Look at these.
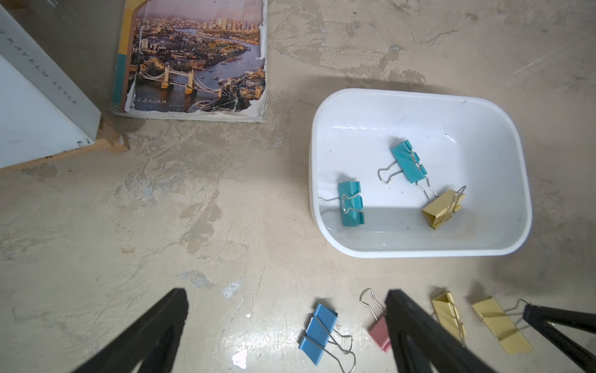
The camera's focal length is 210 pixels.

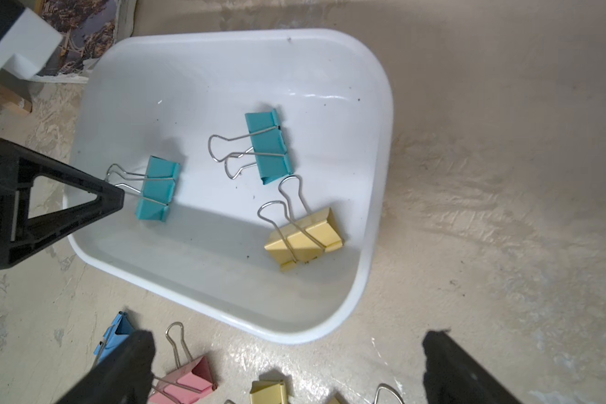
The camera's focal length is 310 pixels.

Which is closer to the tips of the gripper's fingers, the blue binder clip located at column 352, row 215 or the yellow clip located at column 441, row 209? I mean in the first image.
blue binder clip
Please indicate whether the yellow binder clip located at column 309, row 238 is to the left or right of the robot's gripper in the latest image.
right
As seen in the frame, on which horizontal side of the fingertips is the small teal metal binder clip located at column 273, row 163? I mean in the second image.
left
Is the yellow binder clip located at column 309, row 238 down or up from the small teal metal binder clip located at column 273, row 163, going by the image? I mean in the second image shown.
down
